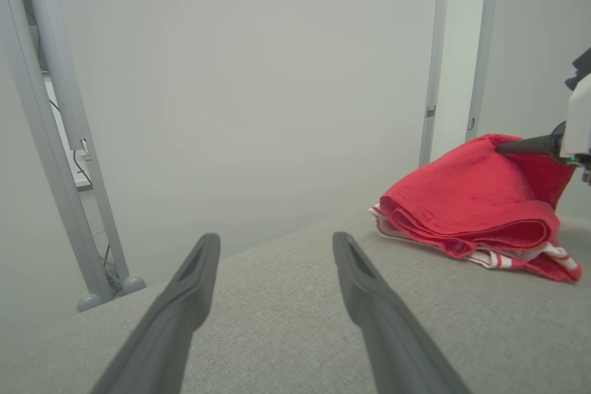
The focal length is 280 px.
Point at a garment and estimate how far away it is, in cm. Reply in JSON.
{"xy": [472, 206], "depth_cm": 32.2}
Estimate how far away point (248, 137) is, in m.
0.590
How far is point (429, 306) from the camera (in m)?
0.239
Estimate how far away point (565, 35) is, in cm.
62.3
